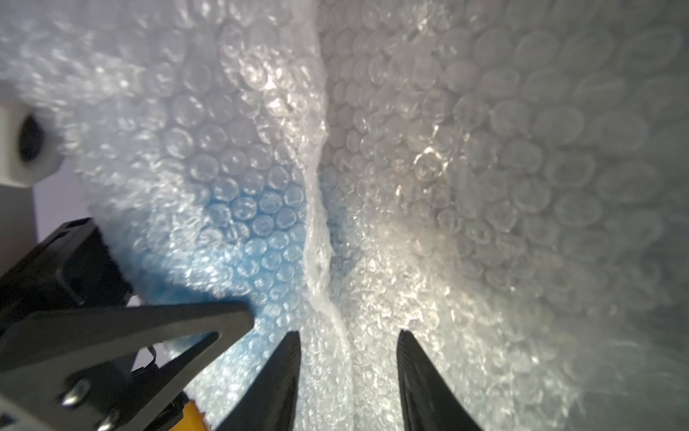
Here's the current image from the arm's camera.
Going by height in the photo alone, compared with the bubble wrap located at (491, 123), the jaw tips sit lower.
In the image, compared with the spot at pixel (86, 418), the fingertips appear higher.
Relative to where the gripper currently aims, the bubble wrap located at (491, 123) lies 0.048 m to the right and 0.076 m up.
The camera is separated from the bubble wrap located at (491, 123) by 0.081 m.
